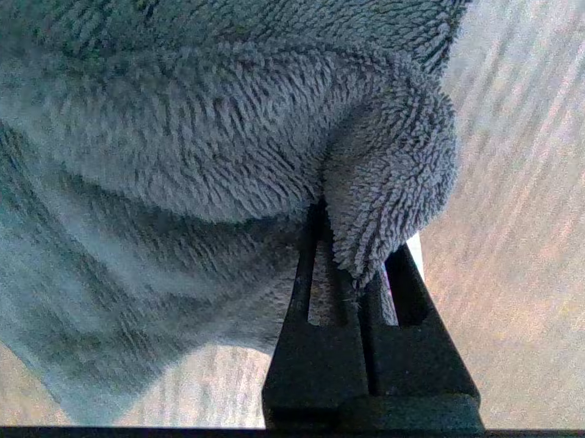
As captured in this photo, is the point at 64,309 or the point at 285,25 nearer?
the point at 285,25

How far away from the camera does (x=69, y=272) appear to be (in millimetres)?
134

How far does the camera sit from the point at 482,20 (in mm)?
102

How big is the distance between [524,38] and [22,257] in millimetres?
163

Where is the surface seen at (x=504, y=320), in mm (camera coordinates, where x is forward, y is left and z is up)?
(155, -86, -41)

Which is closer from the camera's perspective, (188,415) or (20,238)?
(20,238)

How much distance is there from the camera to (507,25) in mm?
103

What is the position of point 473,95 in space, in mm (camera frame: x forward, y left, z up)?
(112, -52, 36)

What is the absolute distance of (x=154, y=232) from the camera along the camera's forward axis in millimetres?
124

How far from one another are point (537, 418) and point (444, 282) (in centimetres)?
10.7

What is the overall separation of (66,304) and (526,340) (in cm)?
17.9

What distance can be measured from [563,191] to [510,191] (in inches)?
0.69

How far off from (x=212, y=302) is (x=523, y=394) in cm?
15.0

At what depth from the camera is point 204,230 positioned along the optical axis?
12.4cm

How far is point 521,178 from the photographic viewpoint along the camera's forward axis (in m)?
0.124

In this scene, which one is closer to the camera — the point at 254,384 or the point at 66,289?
the point at 66,289

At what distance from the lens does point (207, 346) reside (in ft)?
0.507

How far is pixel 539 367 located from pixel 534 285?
50 millimetres

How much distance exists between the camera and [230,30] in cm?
10.0

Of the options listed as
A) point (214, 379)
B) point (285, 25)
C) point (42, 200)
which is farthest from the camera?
point (214, 379)

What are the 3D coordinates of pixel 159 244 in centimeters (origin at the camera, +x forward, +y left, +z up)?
(12.5, 4.1, -0.8)

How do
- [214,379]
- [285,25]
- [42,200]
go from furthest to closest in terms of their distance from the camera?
[214,379] → [42,200] → [285,25]

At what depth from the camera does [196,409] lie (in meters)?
0.175
